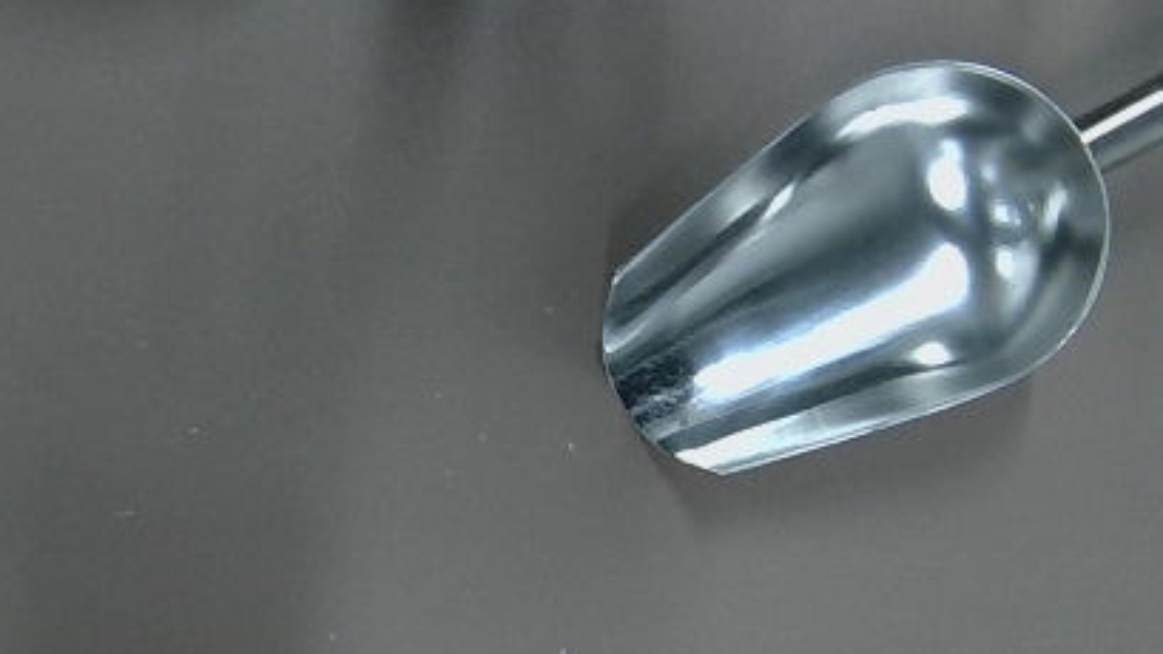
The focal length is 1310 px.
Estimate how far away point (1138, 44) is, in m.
0.424
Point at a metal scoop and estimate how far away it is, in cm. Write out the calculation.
Location: (882, 282)
Opposite edges: (932, 63), (1069, 338)
Size in the image = √((1069 - 932)² + (338 - 63)²) = 307 px
Physical size ≈ 8.8 cm
Depth = focal length · physical size / size in the image = 1310 · 8.8 / 307 = 37.6 cm
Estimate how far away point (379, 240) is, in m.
0.406
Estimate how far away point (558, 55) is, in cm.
41.4
